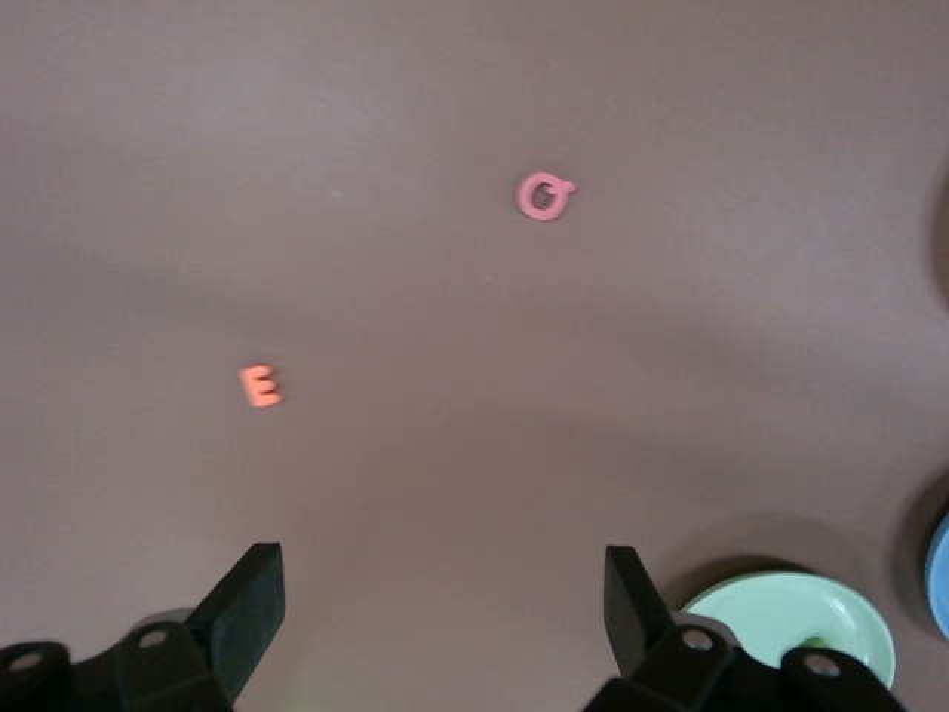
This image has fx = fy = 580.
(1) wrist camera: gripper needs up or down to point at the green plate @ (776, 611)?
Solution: Down
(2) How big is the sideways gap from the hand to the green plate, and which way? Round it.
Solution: 27 centimetres to the right
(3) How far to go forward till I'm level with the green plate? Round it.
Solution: 31 centimetres
